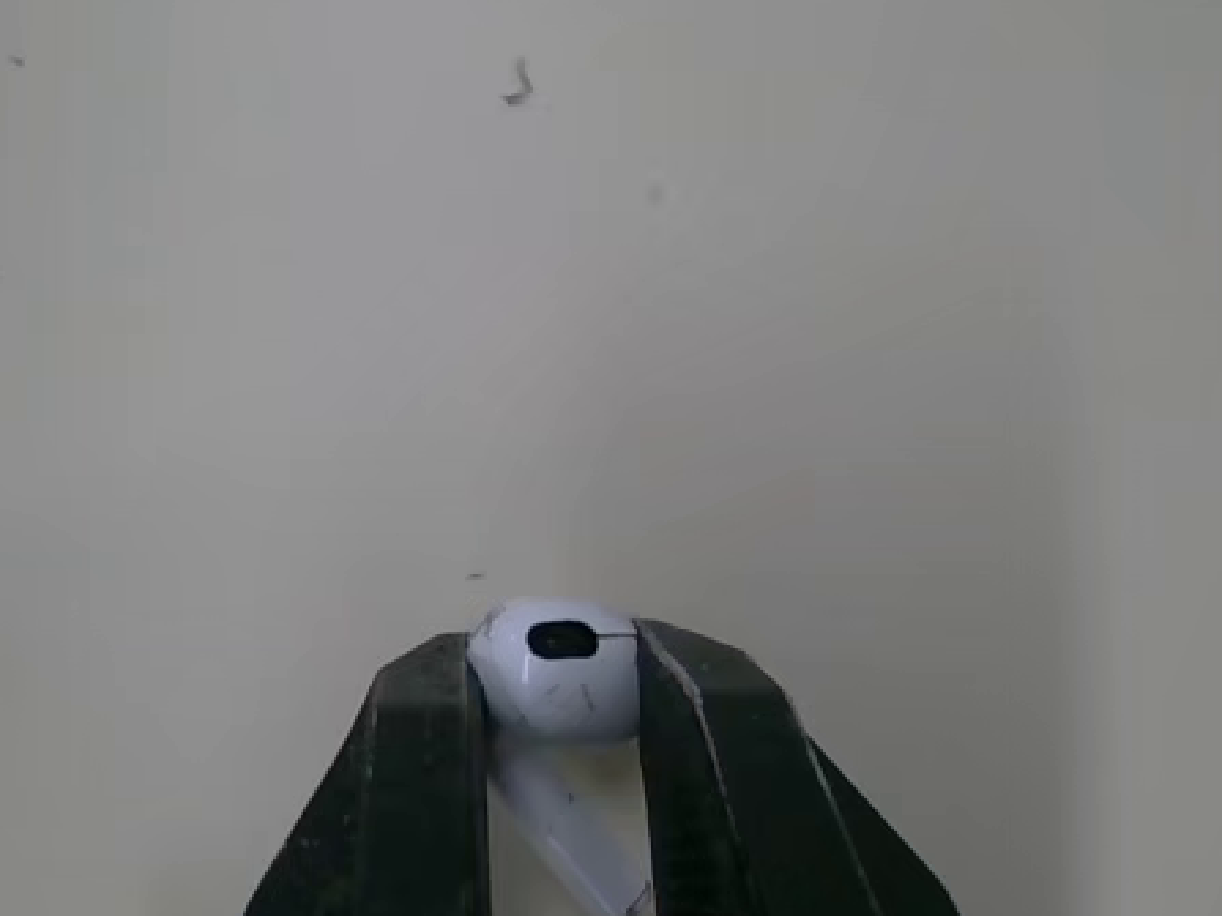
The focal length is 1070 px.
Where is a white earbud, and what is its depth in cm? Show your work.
Location: (553, 660)
Endpoints: (549, 601), (565, 882)
Size in the image = sqrt((565 - 549)**2 + (882 - 601)**2) = 281 px
Real size ~ 2.6 cm
Distance = focal length * real size / size in the image = 1070 * 2.6 / 281 = 9.9 cm
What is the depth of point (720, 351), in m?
0.108
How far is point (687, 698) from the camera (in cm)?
8.0
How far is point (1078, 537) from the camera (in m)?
0.106
